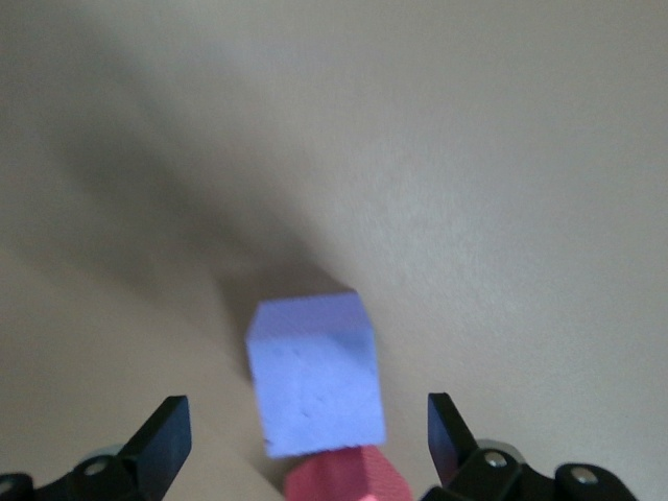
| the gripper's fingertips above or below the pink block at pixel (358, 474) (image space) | above |
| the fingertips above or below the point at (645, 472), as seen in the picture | above |
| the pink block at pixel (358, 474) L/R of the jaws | right |
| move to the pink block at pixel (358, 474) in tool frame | right by 1 inch, down by 3 inches, forward by 2 inches |
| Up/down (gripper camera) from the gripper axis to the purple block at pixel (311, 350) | up |
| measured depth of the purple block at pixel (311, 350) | 7 inches |
